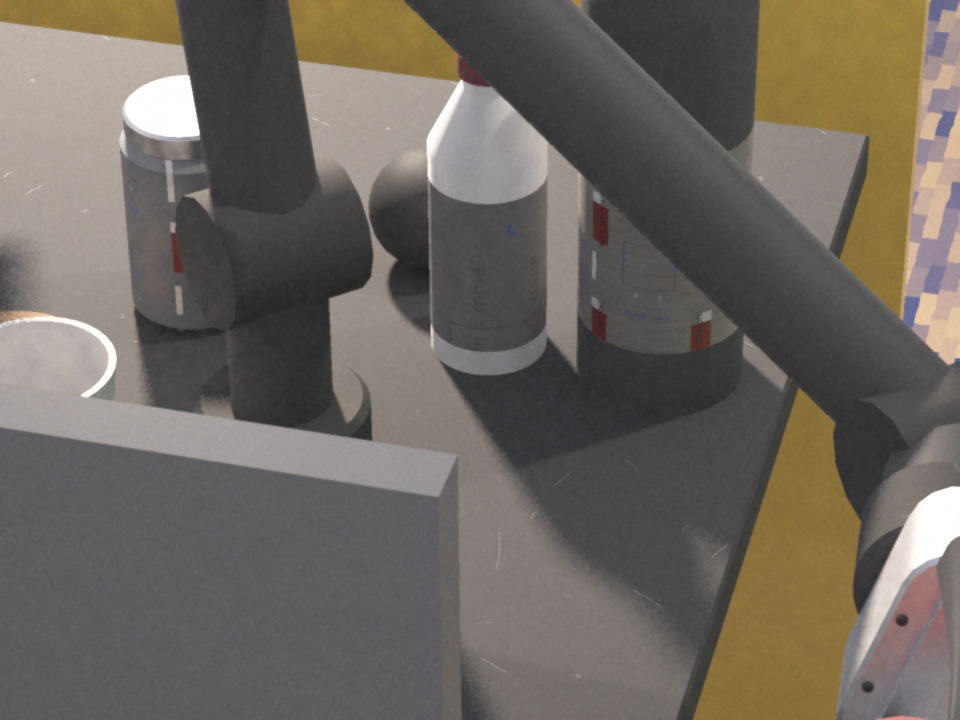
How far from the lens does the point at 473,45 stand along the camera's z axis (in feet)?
4.732

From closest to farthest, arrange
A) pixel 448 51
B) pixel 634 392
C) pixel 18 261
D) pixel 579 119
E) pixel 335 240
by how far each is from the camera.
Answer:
pixel 579 119 → pixel 335 240 → pixel 634 392 → pixel 18 261 → pixel 448 51

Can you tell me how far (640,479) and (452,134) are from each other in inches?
7.86

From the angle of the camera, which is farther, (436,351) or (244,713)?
(436,351)

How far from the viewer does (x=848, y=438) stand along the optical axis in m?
1.422

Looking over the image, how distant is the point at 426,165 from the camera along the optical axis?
1759mm

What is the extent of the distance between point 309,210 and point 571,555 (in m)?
0.213

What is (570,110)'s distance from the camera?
1429 mm

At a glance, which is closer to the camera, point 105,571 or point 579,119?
point 105,571

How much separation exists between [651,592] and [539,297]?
0.207 metres

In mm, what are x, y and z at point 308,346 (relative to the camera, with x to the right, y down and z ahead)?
(-85, -7, 1597)

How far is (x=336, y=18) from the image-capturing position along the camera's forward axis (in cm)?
214.1

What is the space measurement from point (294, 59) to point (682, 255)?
0.235 meters

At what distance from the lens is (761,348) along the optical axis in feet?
4.702

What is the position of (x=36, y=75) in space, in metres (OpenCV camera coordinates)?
(-0.270, -0.173, 1.972)

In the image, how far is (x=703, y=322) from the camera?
1.654m

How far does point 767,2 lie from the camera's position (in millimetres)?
2050
